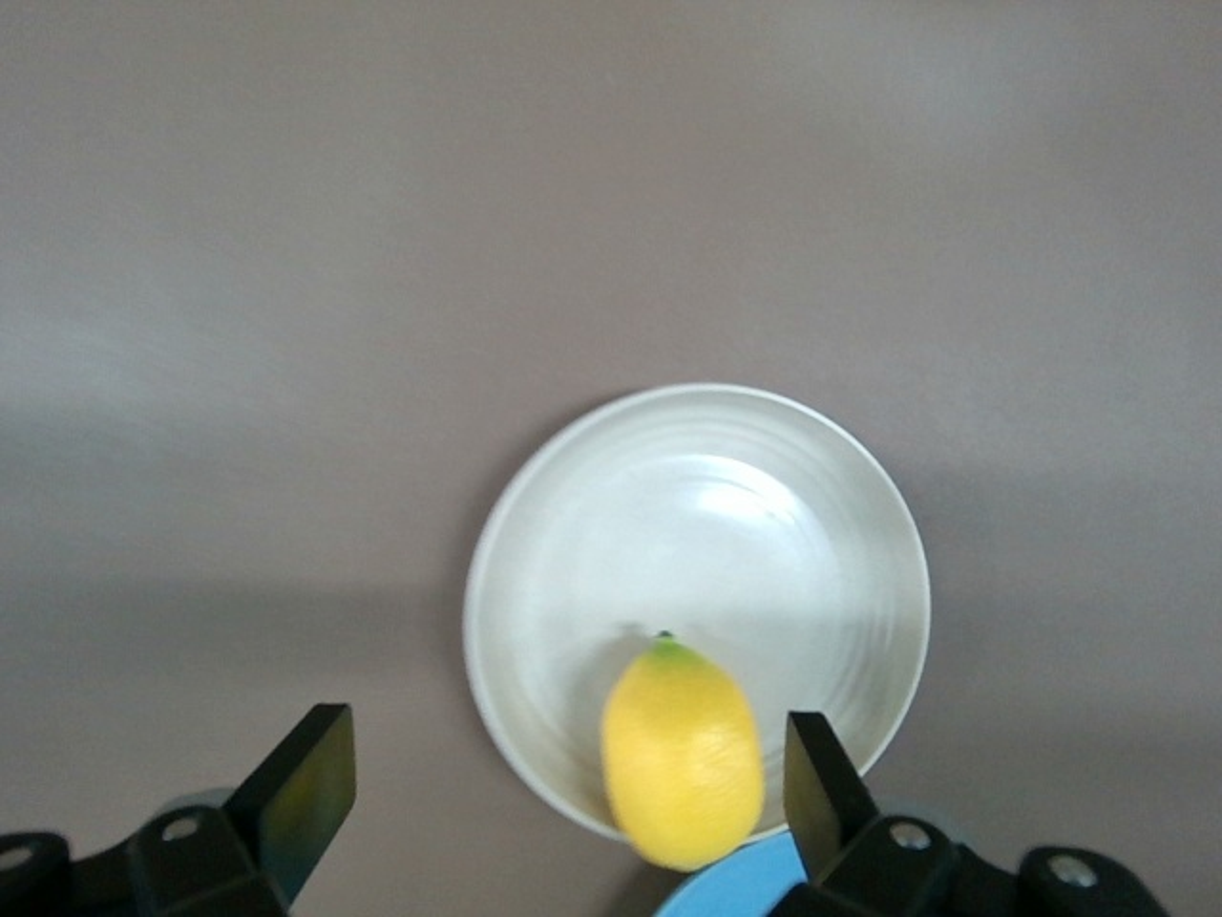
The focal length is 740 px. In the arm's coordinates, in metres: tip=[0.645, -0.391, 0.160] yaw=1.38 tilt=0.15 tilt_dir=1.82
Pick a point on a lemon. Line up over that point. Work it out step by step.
Lemon: pixel (682, 757)
Where the gripper would land: (546, 608)
Offset right in the picture ≈ 0.047 m
Offset up in the picture ≈ -0.050 m
Picture right, in the arm's axes = (cos(yaw), sin(yaw)) = (cos(1.38), sin(1.38)) = (0.190, 0.982)
Picture up, in the arm's axes = (-sin(yaw), cos(yaw)) = (-0.982, 0.190)
Move = offset right × picture right + offset up × picture up = 0.047 × (0.190, 0.982) + (-0.050) × (-0.982, 0.190) = (0.058, 0.037) m
Goal = tip + move = (0.645, -0.391) + (0.058, 0.037) = (0.703, -0.354) m
Length of the move = √(0.058² + 0.037²) = 0.069 m
Lined up to begin with (within 0.02 m)? 0.069 ≥ 0.02, so no
